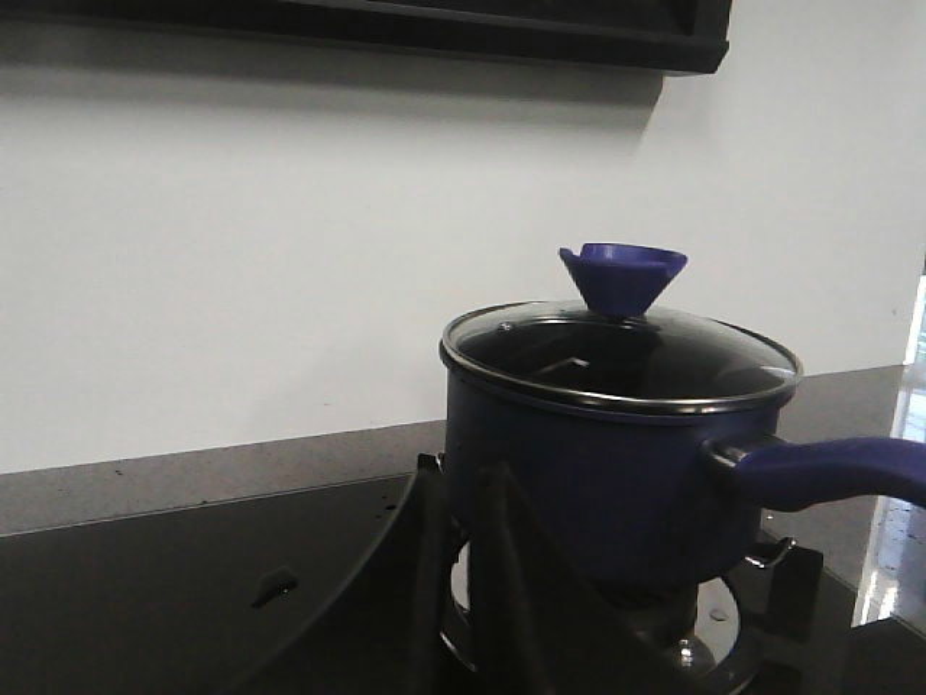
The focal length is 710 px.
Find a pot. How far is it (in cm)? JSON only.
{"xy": [628, 411], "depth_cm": 27.5}
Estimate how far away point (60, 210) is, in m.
0.47
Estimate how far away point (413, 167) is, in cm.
55.7
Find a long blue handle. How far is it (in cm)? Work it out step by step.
Pixel: (789, 477)
Edges: (829, 441), (830, 499)
Apparent size = √((830 − 829)² + (499 − 441)²) = 58 px
Actual size ≈ 2.1 cm
Depth = focal length × actual size / apparent size = 710 × 2.1 / 58 = 25.7 cm
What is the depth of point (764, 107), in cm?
66.9
